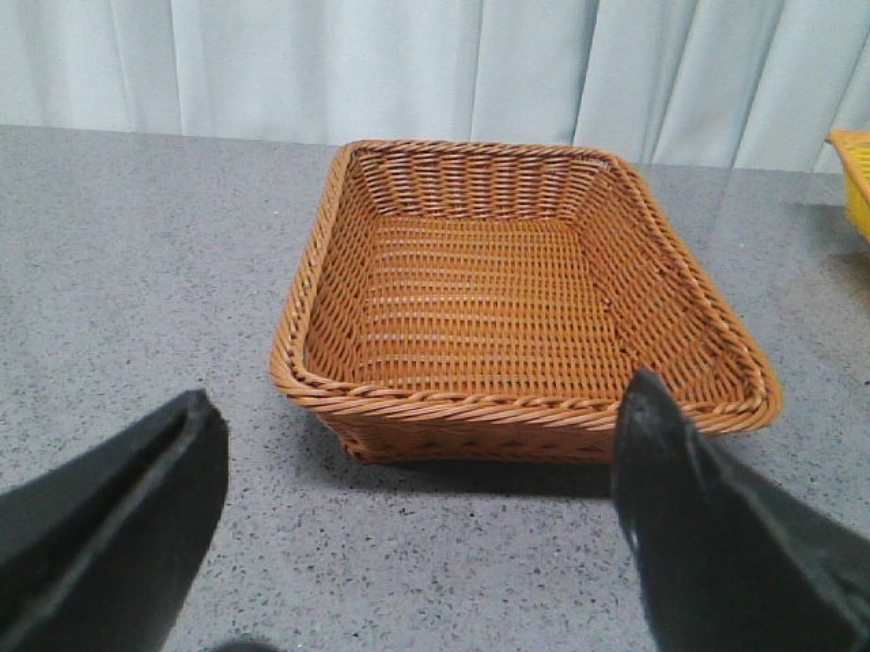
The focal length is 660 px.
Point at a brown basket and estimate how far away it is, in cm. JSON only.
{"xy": [517, 408], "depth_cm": 29.0}
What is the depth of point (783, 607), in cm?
7.1
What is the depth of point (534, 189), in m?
0.574
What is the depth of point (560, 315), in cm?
45.7
